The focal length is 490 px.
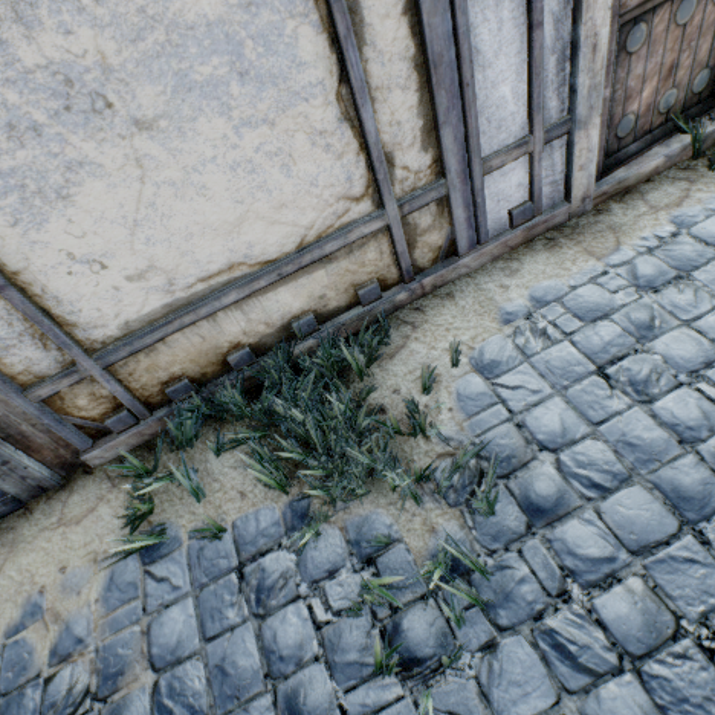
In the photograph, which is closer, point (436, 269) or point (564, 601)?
point (564, 601)

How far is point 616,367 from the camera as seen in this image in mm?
2483

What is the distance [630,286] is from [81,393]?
3.07m

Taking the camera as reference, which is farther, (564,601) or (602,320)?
(602,320)

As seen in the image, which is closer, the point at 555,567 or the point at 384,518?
the point at 555,567

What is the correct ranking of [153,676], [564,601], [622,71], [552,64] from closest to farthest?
[564,601] < [153,676] < [552,64] < [622,71]

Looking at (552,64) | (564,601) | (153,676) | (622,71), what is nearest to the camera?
(564,601)

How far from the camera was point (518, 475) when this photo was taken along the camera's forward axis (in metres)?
2.29

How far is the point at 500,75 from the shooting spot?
2.35 m

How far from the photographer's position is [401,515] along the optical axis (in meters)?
2.32

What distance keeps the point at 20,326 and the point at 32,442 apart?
0.82 metres

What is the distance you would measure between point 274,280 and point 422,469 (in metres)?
1.23

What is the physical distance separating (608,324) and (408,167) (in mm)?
1348

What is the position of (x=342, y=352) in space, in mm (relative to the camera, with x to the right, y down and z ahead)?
(-88, -41, 2749)

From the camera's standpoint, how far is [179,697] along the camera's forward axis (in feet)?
6.90

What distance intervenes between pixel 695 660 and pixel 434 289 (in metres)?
2.08

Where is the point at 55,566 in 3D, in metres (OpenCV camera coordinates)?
(-1.61, 1.10, 2.63)

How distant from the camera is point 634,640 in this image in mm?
1842

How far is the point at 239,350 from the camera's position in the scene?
2843 mm

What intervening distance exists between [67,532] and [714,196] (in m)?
4.26

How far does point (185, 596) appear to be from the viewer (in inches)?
92.6

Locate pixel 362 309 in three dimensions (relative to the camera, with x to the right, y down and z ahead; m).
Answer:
(0.03, -0.31, 2.99)

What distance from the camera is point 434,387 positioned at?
2688 millimetres
